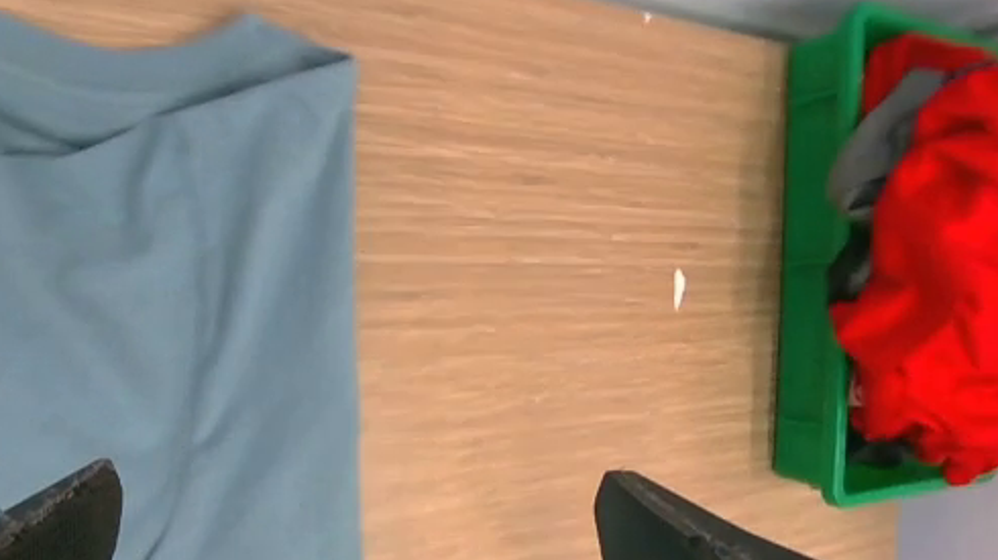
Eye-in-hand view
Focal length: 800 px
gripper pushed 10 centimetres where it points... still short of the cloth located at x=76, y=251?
Yes
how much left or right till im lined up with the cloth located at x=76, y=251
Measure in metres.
Left 0.141 metres
